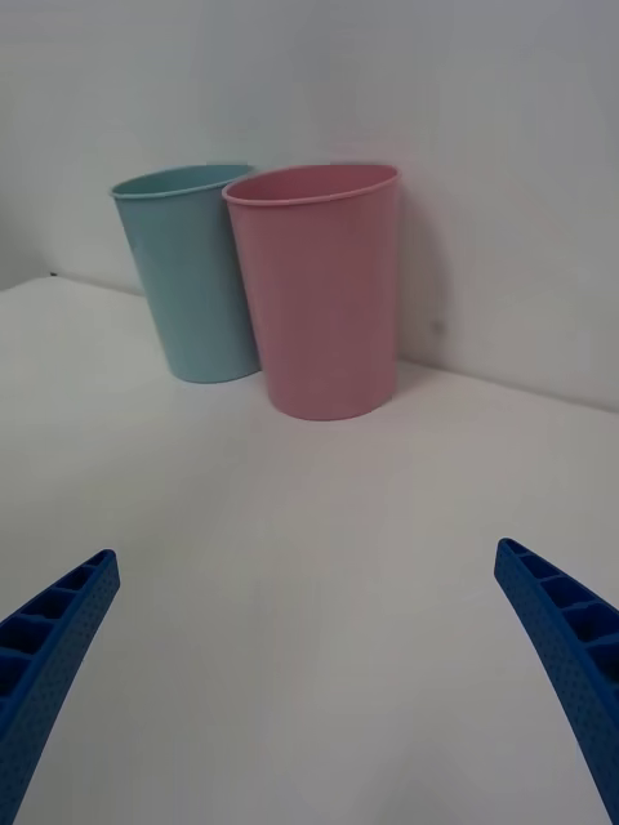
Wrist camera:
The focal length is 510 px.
Query: Estimate depth: the pink bin @ (x=319, y=267). Report lengths in cm. Leave out the unit.
Result: 43.4
Query: Determine the physical width of the pink bin @ (x=319, y=267). Report lengths in cm. Leave out the unit.
Result: 14.2
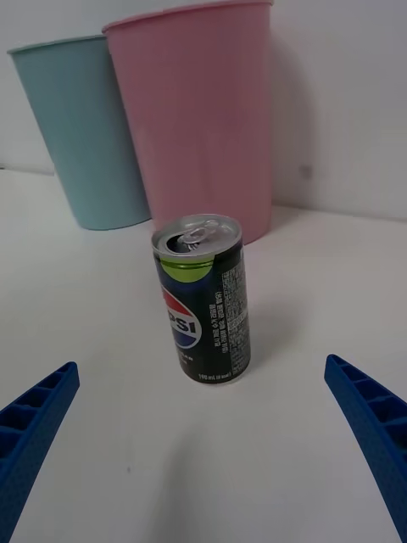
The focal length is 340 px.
Query: Estimate depth: the pink bin @ (x=197, y=103). Report lengths in cm. Leave out the unit.
Result: 29.3
Query: Determine the physical width of the can @ (x=201, y=272). Report lengths in cm. Leave out the unit.
Result: 4.9
